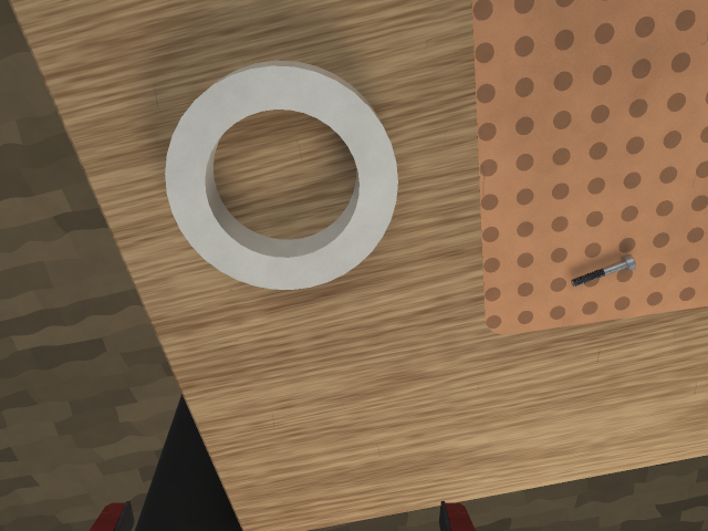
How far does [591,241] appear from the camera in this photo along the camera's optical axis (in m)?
0.326

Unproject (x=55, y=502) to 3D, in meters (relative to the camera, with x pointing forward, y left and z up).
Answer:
(1.574, 0.850, -0.676)

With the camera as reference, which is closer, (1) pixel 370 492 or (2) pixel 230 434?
(2) pixel 230 434

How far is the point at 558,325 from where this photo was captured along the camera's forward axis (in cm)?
34.9

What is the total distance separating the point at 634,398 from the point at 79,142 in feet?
1.224

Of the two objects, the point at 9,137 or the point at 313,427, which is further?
the point at 9,137

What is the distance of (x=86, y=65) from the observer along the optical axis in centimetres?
26.9

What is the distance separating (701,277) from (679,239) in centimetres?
3.2

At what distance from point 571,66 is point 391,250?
0.431 feet

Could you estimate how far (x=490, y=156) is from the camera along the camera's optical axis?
0.300 meters

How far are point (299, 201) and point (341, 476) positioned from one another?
205mm

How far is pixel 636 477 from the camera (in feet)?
5.416

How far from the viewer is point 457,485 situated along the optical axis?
0.404 metres

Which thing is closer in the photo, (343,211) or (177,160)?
(177,160)

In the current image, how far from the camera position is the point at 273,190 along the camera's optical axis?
30.2cm

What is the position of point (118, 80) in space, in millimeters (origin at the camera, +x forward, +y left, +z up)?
(273, 116, 91)

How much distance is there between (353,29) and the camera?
10.60 inches
